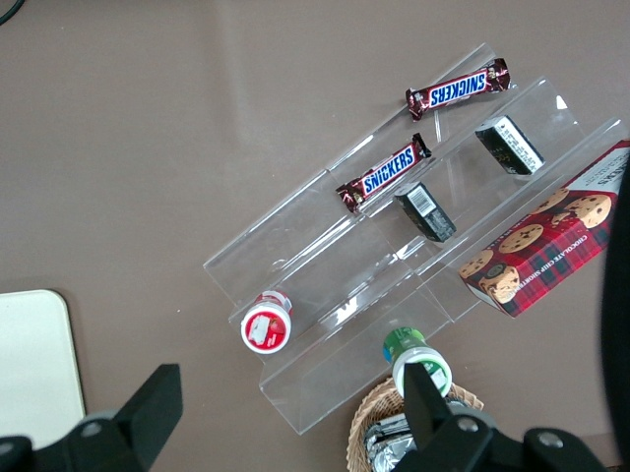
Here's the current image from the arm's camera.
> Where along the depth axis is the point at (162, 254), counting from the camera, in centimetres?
I'd say 58.1 centimetres.
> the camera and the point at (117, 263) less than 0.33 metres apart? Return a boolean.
False
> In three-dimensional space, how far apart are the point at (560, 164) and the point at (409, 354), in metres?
They're about 0.340 metres apart.
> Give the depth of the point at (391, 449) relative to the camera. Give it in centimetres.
Approximately 54.9 centimetres.
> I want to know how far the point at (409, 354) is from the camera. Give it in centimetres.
It's 37.3 centimetres away.
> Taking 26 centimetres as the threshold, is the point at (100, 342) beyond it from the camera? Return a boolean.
True
